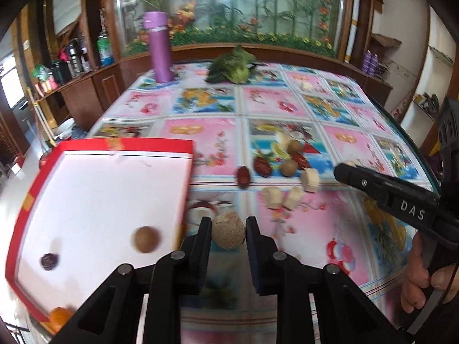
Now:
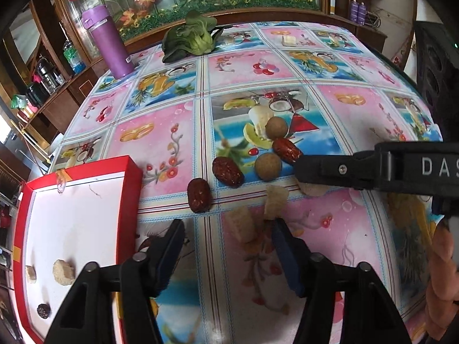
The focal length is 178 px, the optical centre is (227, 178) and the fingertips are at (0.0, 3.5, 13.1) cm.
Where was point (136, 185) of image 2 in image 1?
[191, 165]
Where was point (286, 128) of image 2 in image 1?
[300, 149]
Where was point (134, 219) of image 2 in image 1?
[188, 187]
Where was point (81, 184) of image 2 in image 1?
[132, 156]
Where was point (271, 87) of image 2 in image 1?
[291, 121]
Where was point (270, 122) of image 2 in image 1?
[291, 143]
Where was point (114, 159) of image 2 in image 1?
[179, 142]
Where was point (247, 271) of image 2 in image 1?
[272, 228]
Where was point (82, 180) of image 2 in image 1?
[136, 152]
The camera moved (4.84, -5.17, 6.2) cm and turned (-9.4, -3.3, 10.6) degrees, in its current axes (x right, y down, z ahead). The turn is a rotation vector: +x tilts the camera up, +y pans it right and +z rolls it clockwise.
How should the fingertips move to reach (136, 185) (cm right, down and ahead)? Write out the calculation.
Same point in image 1: (191, 165)
Lens distortion: too large to triangulate
Depth by eye ~ 14.9 cm
Right of the camera ~ -8.4 cm
Down from the camera ~ 0.7 cm
Offset = (right, down, depth) - fingertips = (-8.4, 0.7, 14.9) - (0.0, 3.5, 13.1) = (-8.4, -2.8, 1.8) cm
Between the fingers? no
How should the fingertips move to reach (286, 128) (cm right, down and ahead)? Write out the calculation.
Same point in image 1: (300, 149)
Lens distortion: too large to triangulate
Depth by eye ~ 14.9 cm
Right of the camera ~ 5.3 cm
Down from the camera ~ -4.5 cm
Offset = (right, down, depth) - fingertips = (5.3, -4.5, 14.9) - (0.0, 3.5, 13.1) = (5.3, -8.0, 1.8) cm
Between the fingers? no
